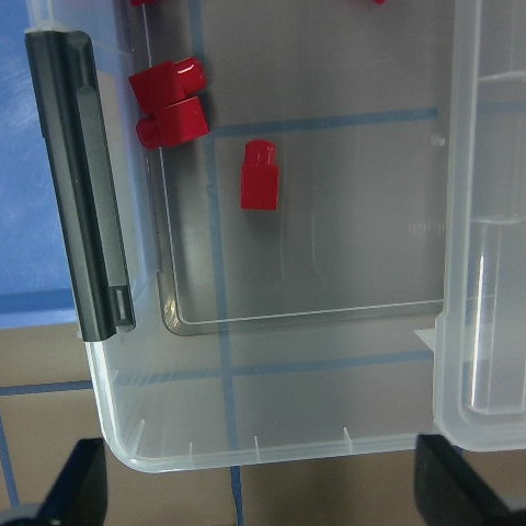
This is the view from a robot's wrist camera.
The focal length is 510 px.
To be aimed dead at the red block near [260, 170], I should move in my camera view up.
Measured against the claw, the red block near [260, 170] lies right.
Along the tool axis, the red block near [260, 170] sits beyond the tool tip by twenty-seven centimetres.
